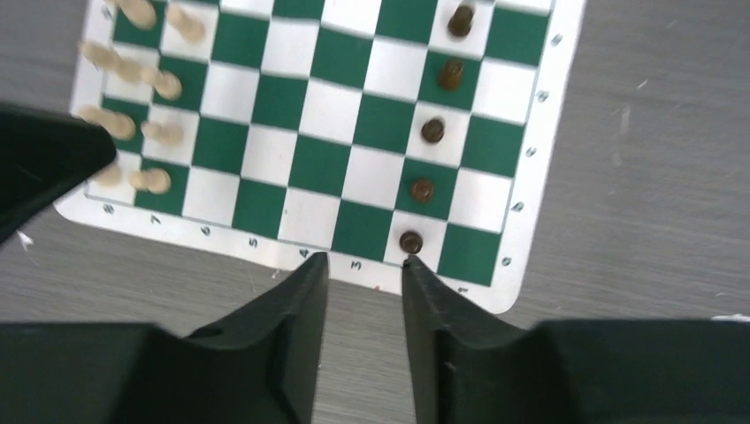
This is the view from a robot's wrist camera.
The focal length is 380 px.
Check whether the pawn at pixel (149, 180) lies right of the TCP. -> no
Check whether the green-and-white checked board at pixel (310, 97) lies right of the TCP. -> no
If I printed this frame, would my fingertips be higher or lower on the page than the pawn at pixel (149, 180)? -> Lower.
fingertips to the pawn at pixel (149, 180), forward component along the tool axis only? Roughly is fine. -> Approx. 10 centimetres.
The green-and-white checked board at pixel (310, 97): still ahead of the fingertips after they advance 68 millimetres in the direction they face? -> yes
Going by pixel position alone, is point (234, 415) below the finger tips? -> Yes.
